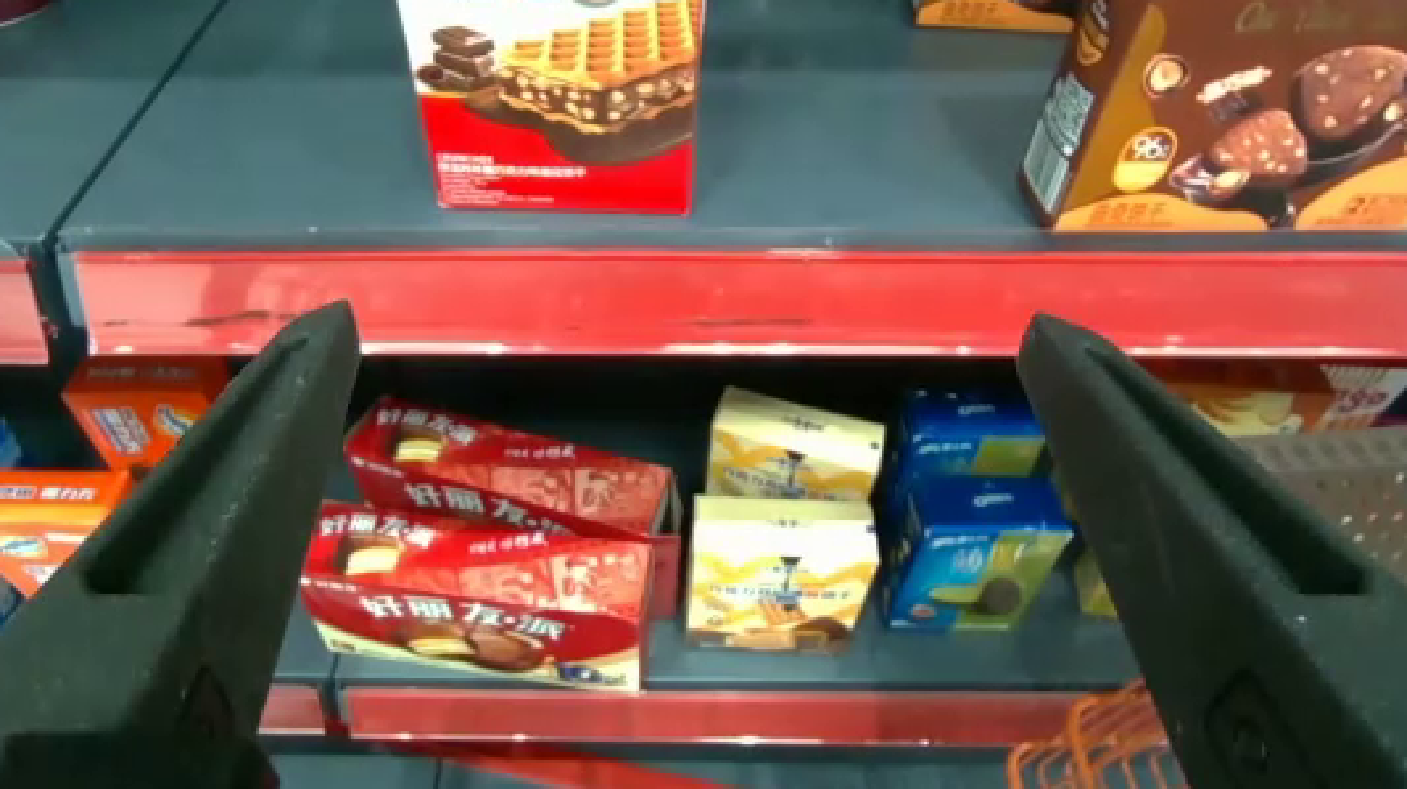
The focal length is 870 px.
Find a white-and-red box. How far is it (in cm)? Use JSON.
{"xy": [542, 32], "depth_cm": 31.6}
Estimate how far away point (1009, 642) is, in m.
0.674
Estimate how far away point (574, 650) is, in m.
0.602
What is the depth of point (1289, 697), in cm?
7.2
